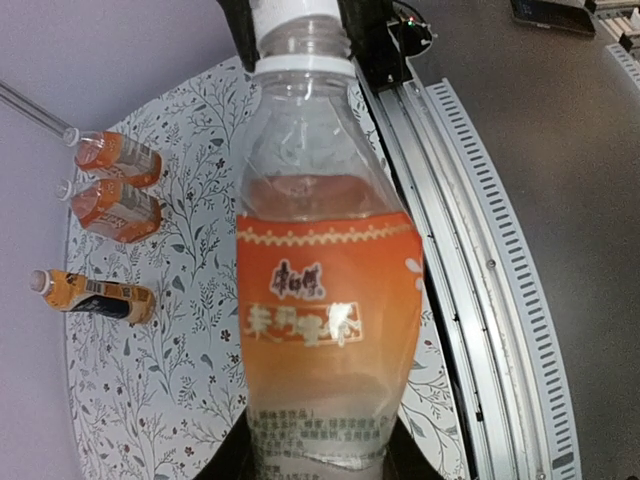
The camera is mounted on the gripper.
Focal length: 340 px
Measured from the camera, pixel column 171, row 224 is 54.5 centimeters away.
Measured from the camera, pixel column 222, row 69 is 62.9 centimeters away.
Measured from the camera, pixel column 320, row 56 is 7.9 centimeters away.
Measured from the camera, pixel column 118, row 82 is 67.0 centimeters away.
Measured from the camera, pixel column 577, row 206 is 35.1 centimeters away.
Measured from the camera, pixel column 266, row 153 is 7.4 centimeters away.
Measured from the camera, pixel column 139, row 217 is 50.3 centimeters away.
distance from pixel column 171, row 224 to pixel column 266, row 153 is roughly 52.7 centimeters
